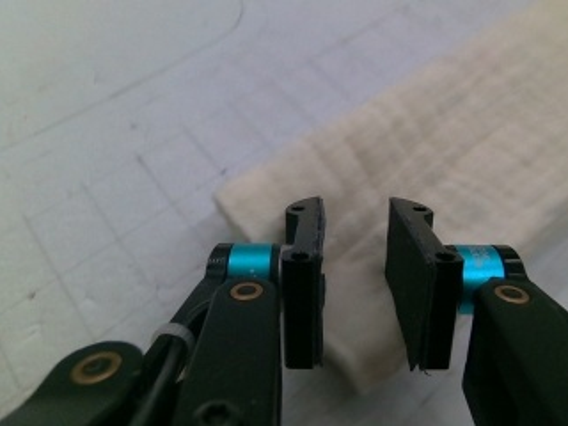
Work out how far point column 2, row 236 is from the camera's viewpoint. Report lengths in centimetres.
about 12.7 cm
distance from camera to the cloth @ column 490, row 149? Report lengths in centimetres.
about 12.8 cm
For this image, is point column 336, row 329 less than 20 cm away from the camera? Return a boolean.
true
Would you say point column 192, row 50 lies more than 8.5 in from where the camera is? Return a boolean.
false
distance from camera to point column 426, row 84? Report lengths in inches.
about 5.7 in
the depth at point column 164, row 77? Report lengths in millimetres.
about 159 mm
